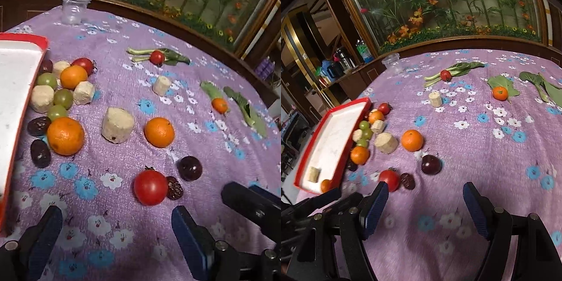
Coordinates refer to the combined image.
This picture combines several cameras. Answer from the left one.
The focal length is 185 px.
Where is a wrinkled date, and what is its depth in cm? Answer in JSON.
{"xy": [175, 189], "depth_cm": 17.7}
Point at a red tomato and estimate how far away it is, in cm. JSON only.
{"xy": [150, 187], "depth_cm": 15.8}
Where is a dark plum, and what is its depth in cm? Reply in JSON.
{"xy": [190, 168], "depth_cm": 19.4}
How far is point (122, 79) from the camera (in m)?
0.277
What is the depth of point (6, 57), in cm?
22.0
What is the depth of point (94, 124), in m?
0.211
